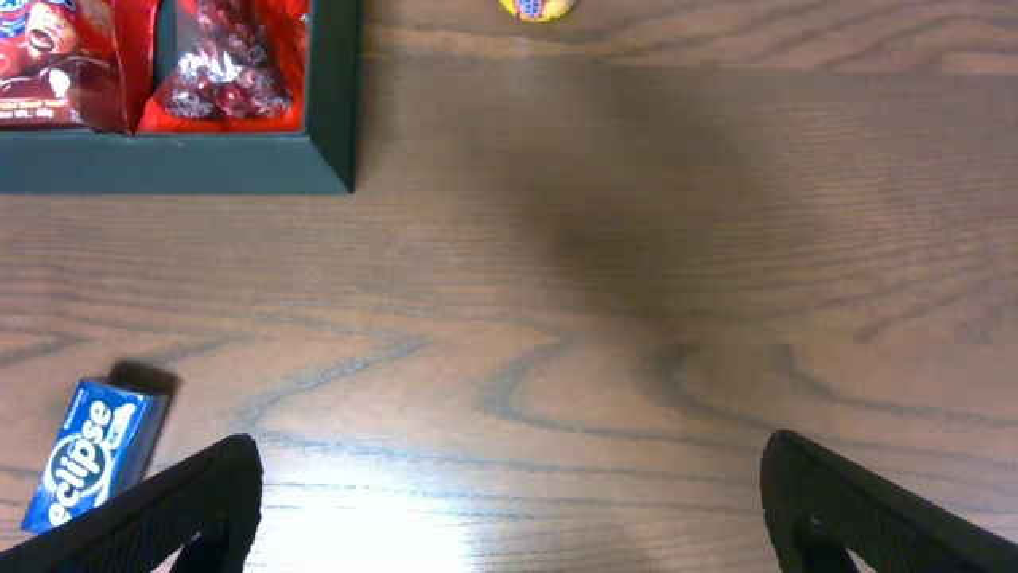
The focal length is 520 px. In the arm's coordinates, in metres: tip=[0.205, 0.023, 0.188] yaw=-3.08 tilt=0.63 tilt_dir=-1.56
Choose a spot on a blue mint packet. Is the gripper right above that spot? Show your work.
Blue mint packet: pixel (101, 452)
Spot straight below the gripper: (491, 418)
Offset right in the picture ≈ -0.196 m
Offset up in the picture ≈ -0.018 m
Picture right, in the arm's axes = (cos(yaw), sin(yaw)) = (cos(-3.08), sin(-3.08)) = (-0.998, -0.062)
Picture up, in the arm's axes = (-sin(yaw), cos(yaw)) = (0.062, -0.998)
Move = offset right * picture right + offset up * picture up = -0.196 * (-0.998, -0.062) + (-0.018) * (0.062, -0.998) = (0.194, 0.030) m
Goal = tip + move = (0.205, 0.023) + (0.194, 0.030) = (0.399, 0.053) m
Length of the move = sqrt(0.194^2 + 0.030^2) = 0.196 m
Lined up (within 0.02 m)? 0.196 >= 0.02, so no
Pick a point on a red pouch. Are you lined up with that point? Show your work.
Red pouch: pixel (75, 42)
Spot straight below the gripper: (491, 418)
Offset right in the picture ≈ -0.220 m
Offset up in the picture ≈ 0.190 m
Picture right, in the arm's axes = (cos(yaw), sin(yaw)) = (cos(-3.08), sin(-3.08)) = (-0.998, -0.062)
Picture up, in the arm's axes = (-sin(yaw), cos(yaw)) = (0.062, -0.998)
Move = offset right * picture right + offset up * picture up = -0.220 * (-0.998, -0.062) + 0.190 * (0.062, -0.998) = (0.231, -0.176) m
Goal = tip + move = (0.205, 0.023) + (0.231, -0.176) = (0.436, -0.153) m
Length of the move = sqrt(0.231^2 + (-0.176)^2) = 0.290 m
Lined up (within 0.02 m)? 0.290 >= 0.02, so no
